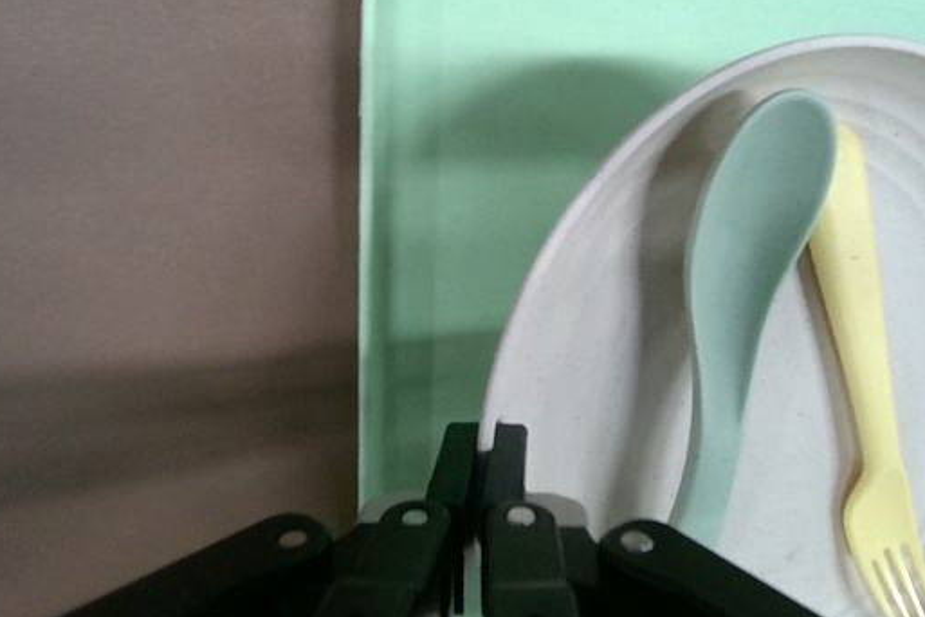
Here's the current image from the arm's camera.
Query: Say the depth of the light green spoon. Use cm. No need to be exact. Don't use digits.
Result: Nineteen centimetres.
